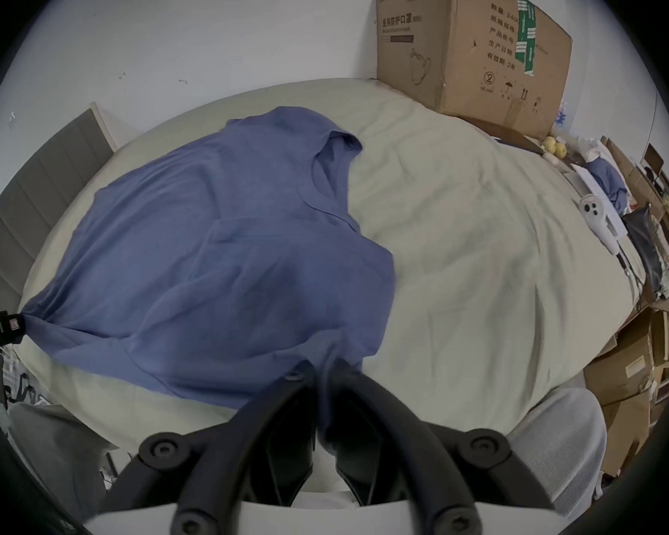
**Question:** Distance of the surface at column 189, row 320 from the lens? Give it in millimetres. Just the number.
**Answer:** 152

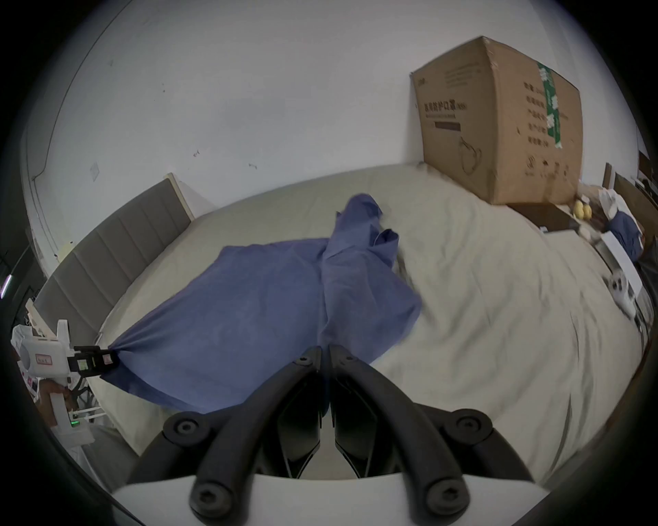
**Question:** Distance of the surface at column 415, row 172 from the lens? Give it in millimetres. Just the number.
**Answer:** 728

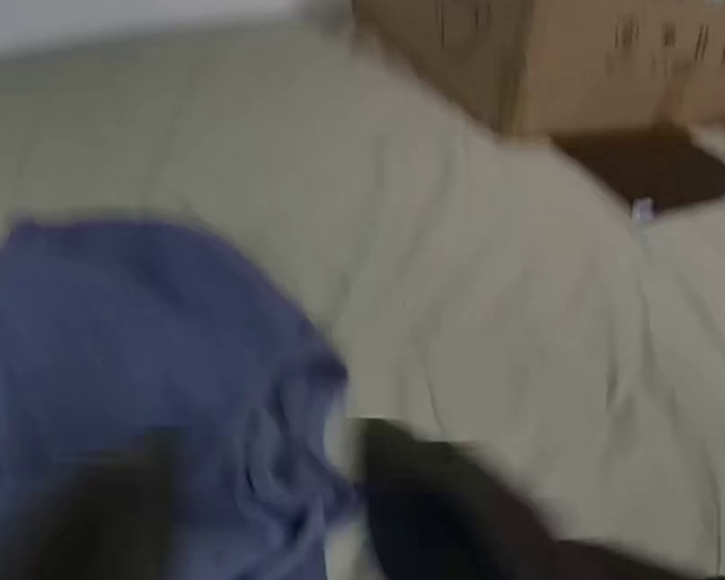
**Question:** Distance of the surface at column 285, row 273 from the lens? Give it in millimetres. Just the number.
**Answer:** 381

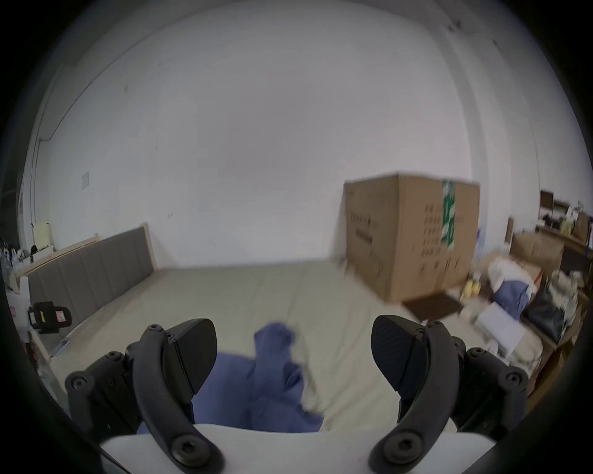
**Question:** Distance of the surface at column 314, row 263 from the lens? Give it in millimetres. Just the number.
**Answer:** 1126

